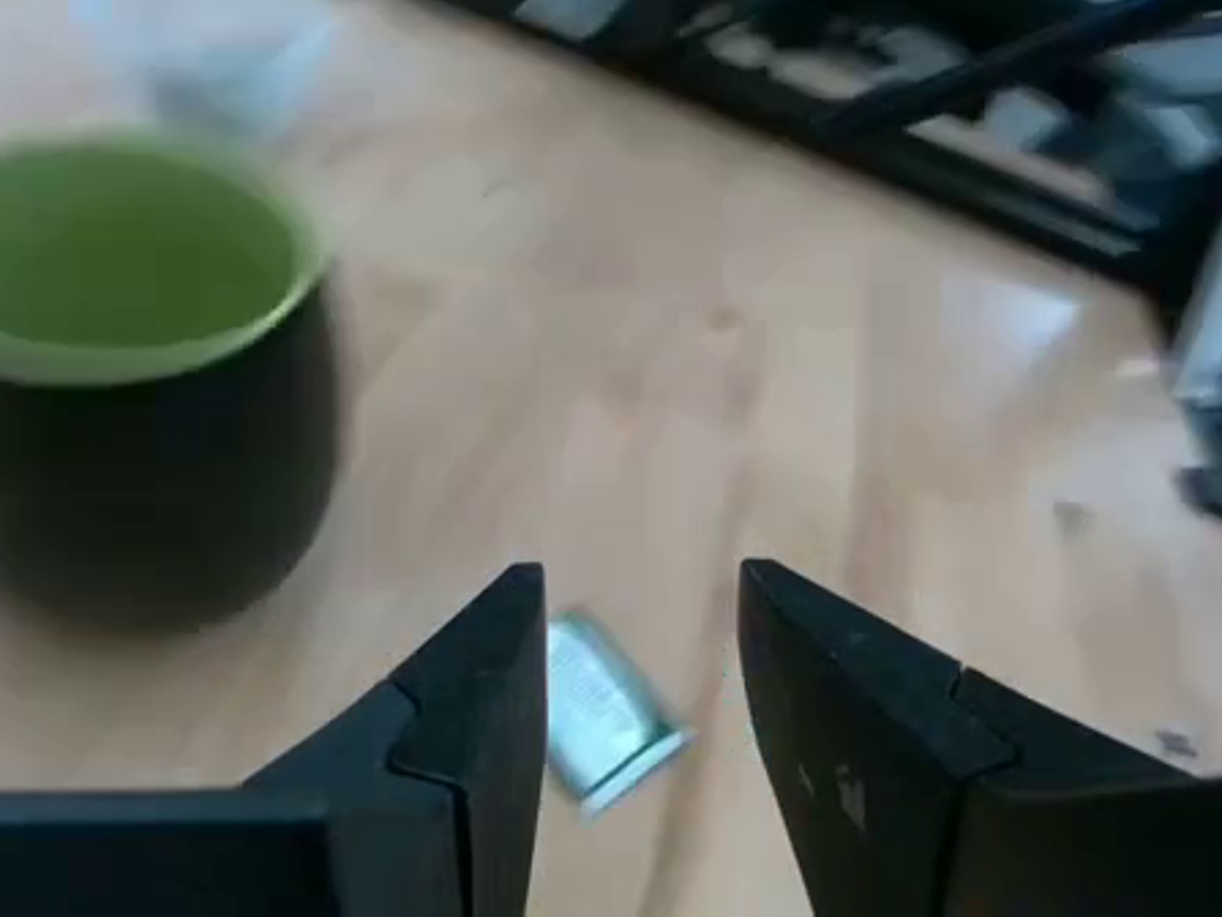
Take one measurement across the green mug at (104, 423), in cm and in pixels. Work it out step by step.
Physical size ≈ 11.3 cm
Edges: (90, 138), (114, 623)
Apparent size = √((114 − 90)² + (623 − 138)²) = 486 px
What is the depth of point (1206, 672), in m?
0.335
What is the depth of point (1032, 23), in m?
0.713
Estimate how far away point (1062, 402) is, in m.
0.445
